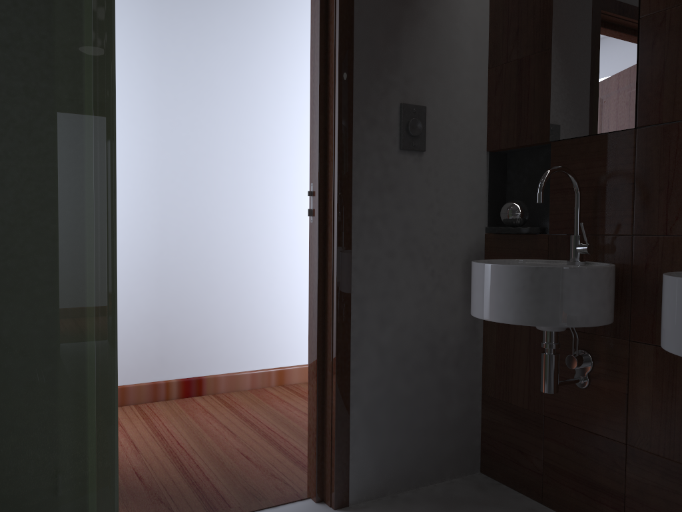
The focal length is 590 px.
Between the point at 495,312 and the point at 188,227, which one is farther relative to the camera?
the point at 188,227

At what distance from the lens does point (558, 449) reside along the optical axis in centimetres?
202

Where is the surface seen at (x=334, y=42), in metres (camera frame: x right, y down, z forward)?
(-0.02, -0.72, 1.98)

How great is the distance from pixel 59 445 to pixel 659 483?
1611mm

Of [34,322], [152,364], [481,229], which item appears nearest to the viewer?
[34,322]

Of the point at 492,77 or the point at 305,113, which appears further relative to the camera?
the point at 305,113

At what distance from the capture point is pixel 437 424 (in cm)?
224

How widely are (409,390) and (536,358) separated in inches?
18.4

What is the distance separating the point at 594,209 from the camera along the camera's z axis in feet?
6.18

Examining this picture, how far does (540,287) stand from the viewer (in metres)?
1.62

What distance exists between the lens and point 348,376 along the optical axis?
203 centimetres

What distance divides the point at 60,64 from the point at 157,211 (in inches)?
95.4

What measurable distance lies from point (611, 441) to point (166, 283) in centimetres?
236

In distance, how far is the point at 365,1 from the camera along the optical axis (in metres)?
2.01

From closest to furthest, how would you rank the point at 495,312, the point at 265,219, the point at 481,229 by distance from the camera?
1. the point at 495,312
2. the point at 481,229
3. the point at 265,219

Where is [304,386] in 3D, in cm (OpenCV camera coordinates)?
(-22, 80, 362)

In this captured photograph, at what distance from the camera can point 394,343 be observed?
2.12 meters

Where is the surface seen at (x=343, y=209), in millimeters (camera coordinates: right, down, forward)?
(10, -157, 1998)

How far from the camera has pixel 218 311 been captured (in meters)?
3.44

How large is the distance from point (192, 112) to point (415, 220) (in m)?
1.74

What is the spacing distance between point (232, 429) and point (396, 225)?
138 cm

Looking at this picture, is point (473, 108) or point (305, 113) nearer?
point (473, 108)

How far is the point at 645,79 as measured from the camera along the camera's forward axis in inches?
68.0
